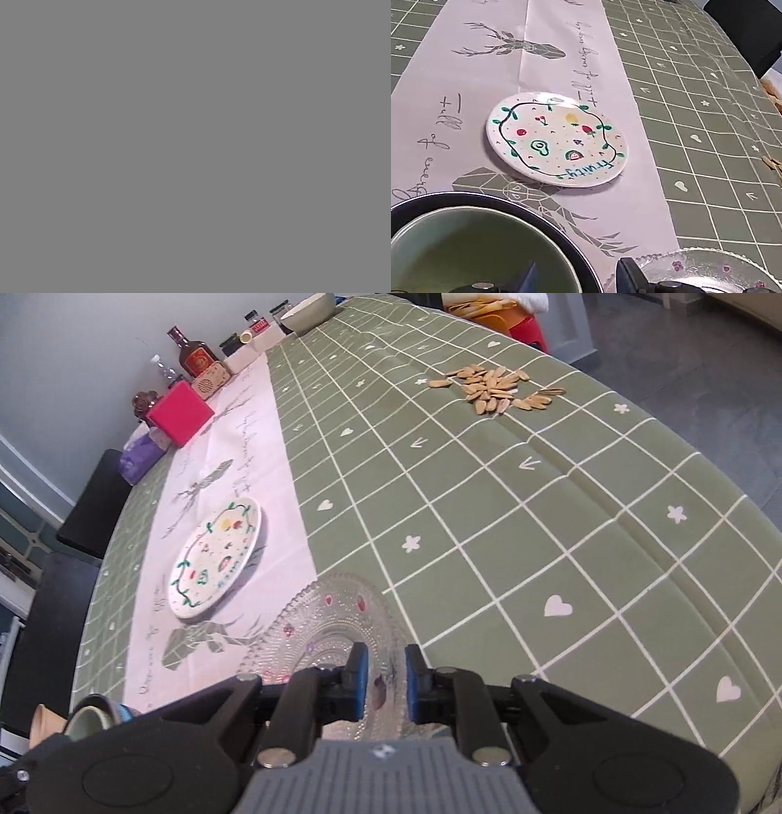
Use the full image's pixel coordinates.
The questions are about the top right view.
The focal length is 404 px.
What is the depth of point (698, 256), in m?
0.352
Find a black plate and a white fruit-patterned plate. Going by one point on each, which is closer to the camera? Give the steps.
Black plate: pixel (472, 201), depth: about 21.0 cm
White fruit-patterned plate: pixel (557, 145), depth: about 40.3 cm
Comparison: 21.0 < 40.3
Closer to the camera: black plate
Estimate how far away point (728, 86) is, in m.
0.653
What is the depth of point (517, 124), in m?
0.413
